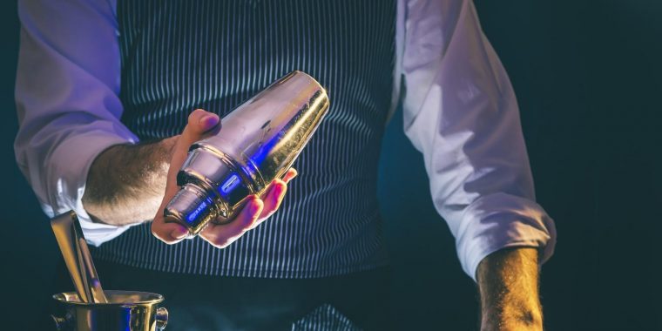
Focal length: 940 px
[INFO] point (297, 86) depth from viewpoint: 107.1 centimeters.
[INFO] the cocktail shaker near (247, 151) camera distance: 98.7 centimeters.
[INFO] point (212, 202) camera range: 97.3 centimeters.
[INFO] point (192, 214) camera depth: 96.1 centimeters.
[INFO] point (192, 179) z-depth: 98.3 centimeters.
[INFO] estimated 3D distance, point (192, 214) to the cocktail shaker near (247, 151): 8.8 centimeters.
